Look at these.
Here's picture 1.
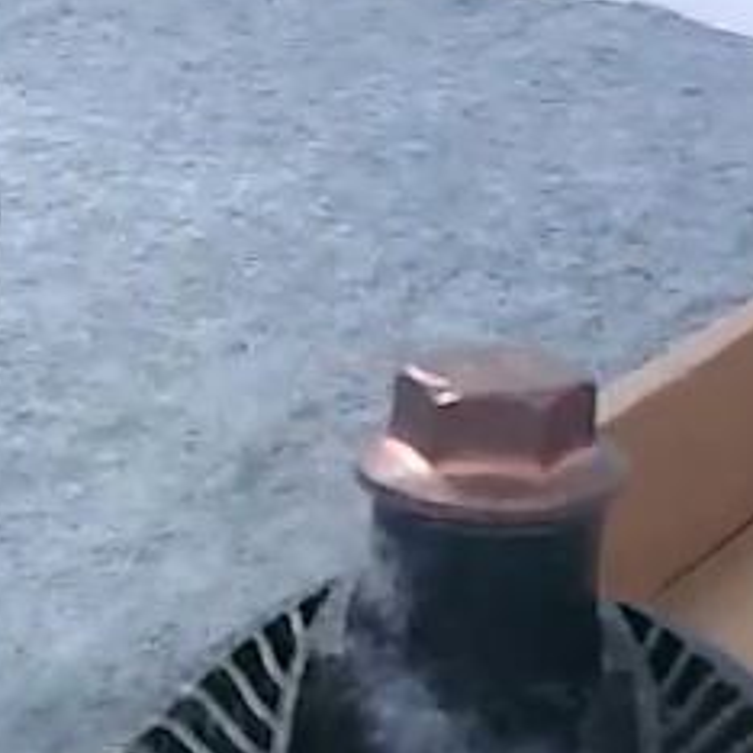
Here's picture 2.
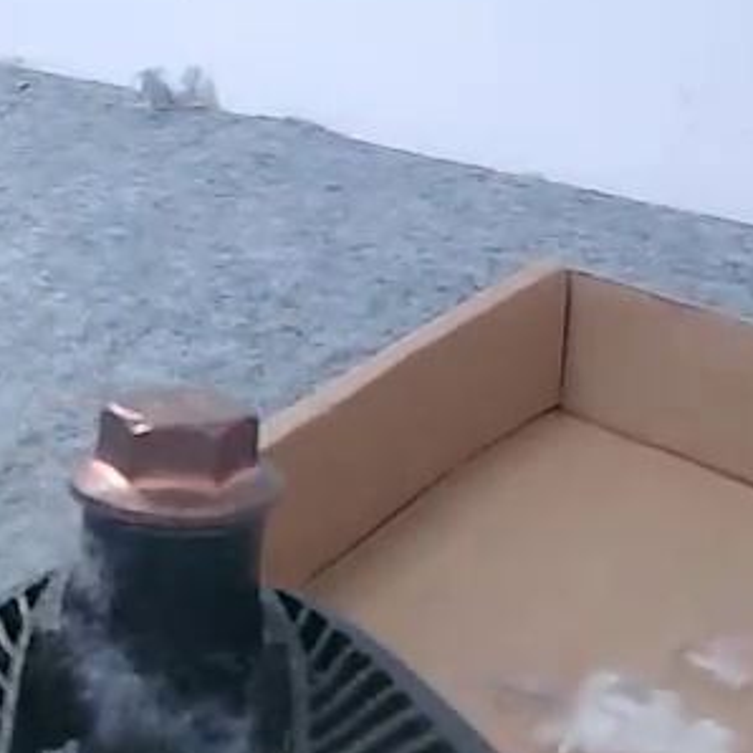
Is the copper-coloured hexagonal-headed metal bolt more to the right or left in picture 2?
Left
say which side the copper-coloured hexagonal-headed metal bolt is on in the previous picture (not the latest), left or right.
Right
